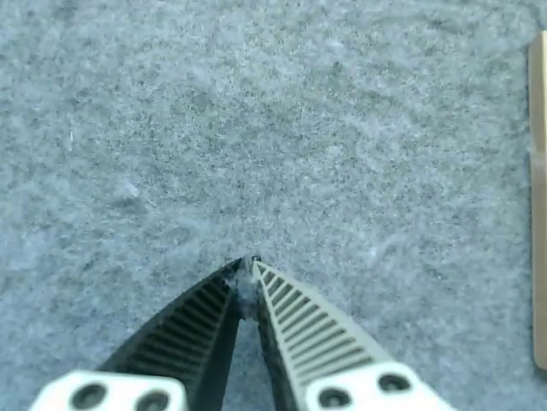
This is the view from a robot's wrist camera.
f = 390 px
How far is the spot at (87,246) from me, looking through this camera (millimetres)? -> About 137 millimetres from the camera.
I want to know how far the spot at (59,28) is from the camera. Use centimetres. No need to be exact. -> Depth: 15 centimetres.
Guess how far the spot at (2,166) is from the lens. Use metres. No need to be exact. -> I'd say 0.14 metres.
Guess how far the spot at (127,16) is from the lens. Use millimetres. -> Roughly 148 millimetres.
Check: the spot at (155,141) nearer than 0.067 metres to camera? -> no
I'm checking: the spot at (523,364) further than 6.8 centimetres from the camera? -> yes
